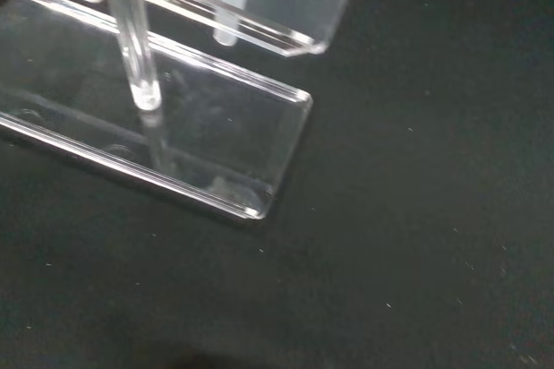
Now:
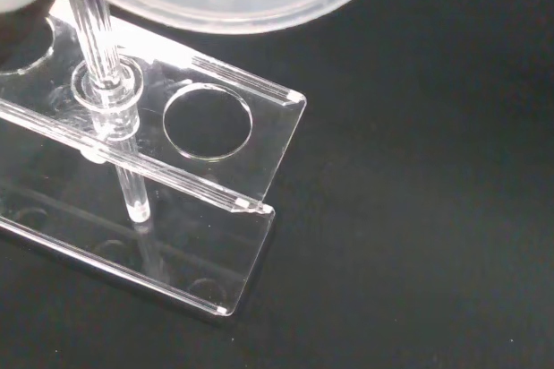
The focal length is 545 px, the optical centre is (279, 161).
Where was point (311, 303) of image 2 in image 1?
[355, 205]
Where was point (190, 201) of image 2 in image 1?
[207, 87]
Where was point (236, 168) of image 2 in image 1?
out of view
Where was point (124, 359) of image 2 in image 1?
[136, 268]
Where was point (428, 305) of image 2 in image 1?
[495, 209]
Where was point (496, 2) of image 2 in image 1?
out of view
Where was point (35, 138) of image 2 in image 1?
[14, 8]
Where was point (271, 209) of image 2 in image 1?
[307, 95]
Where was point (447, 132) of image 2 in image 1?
[514, 8]
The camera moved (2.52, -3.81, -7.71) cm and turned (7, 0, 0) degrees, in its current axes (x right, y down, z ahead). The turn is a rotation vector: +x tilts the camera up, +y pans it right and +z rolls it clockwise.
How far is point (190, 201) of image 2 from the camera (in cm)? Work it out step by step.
In image 1: (207, 87)
Lens distortion: small
With the camera's turn undone = (207, 87) rotated by (-7, 0, 0) degrees = (208, 154)
Parallax in y = 154 - 201 = -47 px
Pixels from centre = 154 - 161 = -7 px
Depth = (focal length * move down - pixels from centre * move ahead) / parallax = (545 * (-3.81) - (-7) * (-7.71)) / (-47) = (-2076.45 - 53.97) / (-47) = -2130.42 / (-47) = 45.3 cm
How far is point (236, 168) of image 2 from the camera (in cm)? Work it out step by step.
In image 1: out of view, so can't triangulate
Estimated depth ≈ 27.0 cm
